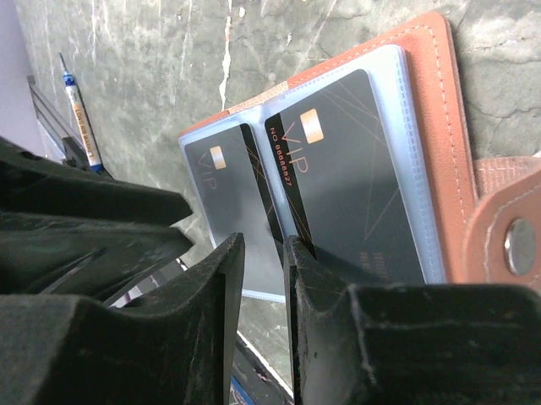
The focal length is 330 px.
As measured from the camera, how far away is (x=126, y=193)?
0.571 ft

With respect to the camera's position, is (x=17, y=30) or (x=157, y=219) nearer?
(x=157, y=219)

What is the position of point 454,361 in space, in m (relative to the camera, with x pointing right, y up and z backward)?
(0.016, -0.014, -0.029)

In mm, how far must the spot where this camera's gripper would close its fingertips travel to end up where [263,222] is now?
10

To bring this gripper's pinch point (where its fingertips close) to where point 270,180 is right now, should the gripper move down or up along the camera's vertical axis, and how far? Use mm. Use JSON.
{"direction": "up", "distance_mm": 25}

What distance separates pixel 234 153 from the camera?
0.510 feet

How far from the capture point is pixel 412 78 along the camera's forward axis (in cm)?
9.2

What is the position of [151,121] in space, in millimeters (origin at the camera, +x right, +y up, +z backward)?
(-91, 57, -242)

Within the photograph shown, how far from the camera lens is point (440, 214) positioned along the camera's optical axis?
0.316 ft

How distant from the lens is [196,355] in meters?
0.07

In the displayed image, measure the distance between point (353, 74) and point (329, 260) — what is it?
69 mm

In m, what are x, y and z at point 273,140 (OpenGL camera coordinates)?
(-0.001, 0.024, -0.135)

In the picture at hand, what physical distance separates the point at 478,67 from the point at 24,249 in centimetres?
17.2

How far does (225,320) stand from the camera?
0.10 metres

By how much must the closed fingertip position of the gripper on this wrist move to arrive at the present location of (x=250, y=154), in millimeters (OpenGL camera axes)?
(-9, 37, 1)

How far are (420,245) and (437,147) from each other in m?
0.03

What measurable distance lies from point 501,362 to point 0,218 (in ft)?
0.52

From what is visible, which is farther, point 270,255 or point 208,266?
point 270,255

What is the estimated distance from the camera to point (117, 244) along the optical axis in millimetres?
147

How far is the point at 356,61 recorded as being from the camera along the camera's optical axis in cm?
9.8

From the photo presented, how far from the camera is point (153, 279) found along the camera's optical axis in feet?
1.11

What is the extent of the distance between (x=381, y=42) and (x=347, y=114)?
2.3cm

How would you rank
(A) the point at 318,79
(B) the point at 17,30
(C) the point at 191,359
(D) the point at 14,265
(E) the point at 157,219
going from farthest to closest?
(B) the point at 17,30
(E) the point at 157,219
(D) the point at 14,265
(A) the point at 318,79
(C) the point at 191,359

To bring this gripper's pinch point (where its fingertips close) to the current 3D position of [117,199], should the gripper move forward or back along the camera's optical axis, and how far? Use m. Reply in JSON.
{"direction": "forward", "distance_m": 0.024}

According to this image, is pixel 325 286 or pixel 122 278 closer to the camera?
pixel 325 286

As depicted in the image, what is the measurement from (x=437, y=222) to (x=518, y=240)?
0.066 feet

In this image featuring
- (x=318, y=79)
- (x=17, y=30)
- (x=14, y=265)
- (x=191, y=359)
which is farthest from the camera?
(x=17, y=30)
